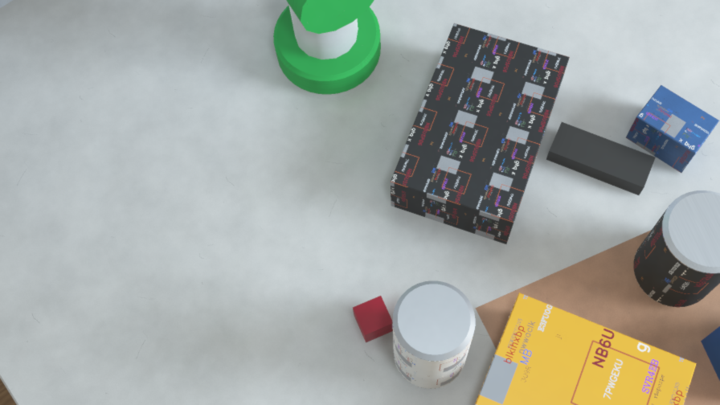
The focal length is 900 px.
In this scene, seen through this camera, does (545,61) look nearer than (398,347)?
No

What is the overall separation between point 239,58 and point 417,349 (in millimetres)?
407

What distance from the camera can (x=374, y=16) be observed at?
931 mm

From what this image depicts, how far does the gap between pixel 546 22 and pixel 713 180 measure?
23.9cm

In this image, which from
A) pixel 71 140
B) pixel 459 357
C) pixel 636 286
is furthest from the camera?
pixel 71 140

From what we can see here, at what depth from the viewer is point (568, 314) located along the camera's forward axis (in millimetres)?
772

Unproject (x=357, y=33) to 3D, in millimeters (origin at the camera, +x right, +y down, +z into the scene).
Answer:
(-2, -174, 922)

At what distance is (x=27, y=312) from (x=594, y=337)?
526 mm

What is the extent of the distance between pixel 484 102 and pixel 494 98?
0.010m

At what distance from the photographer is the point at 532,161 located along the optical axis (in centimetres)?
83.0

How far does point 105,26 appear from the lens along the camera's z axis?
3.214 feet

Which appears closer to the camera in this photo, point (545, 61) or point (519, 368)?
point (519, 368)

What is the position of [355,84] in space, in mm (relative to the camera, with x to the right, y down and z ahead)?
(-5, -122, 929)

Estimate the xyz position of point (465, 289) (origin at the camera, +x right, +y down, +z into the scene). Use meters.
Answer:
(0.100, 0.082, 0.849)

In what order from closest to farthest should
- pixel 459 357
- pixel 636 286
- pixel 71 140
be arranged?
pixel 459 357
pixel 636 286
pixel 71 140

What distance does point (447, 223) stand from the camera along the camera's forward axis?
872 millimetres

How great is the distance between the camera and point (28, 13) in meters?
0.991

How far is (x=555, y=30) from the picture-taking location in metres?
0.953

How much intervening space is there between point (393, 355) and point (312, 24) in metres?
0.311

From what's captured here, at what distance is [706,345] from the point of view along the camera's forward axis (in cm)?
81.1

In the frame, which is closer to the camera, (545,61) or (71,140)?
(545,61)

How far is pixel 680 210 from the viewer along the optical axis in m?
0.753

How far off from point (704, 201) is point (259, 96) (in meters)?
0.449
